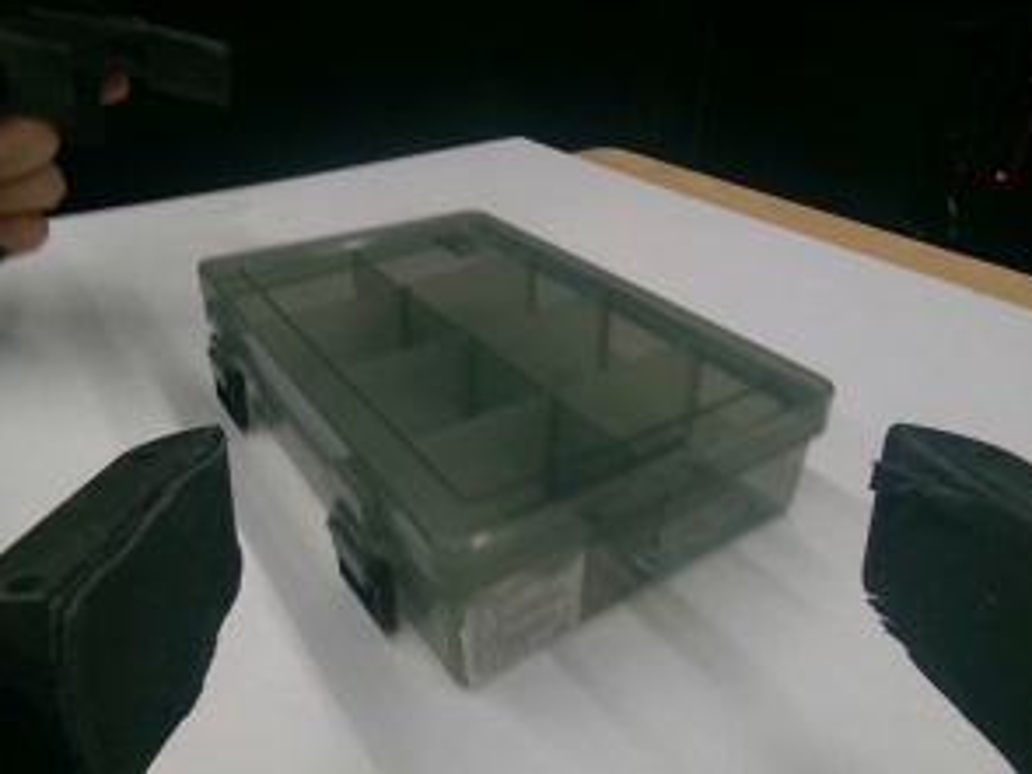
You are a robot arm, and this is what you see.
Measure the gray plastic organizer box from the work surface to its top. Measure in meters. 0.049
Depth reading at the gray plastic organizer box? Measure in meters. 0.217
